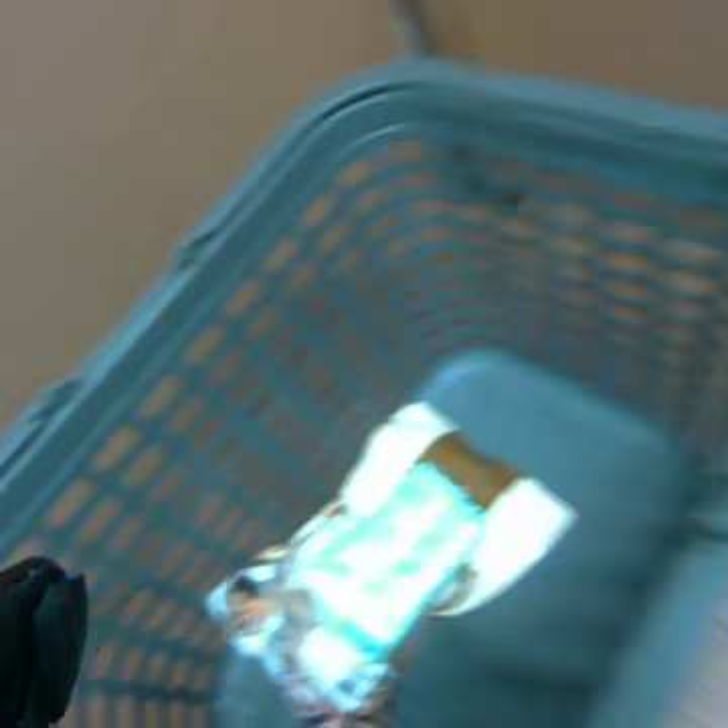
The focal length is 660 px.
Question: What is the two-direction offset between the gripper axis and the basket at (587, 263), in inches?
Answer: Right: 4.6 inches, down: 1.7 inches

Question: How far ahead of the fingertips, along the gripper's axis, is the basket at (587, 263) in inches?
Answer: 11.9 inches

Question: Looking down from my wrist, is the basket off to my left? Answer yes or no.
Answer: No

